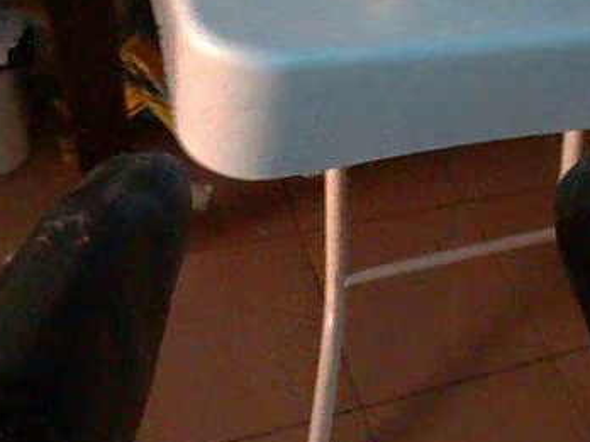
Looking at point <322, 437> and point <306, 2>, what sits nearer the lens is point <306, 2>.
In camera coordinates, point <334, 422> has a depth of 0.837 m.
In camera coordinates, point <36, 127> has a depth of 1.032 m.
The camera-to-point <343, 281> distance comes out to 0.785 m.
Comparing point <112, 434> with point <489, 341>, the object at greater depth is point <489, 341>.
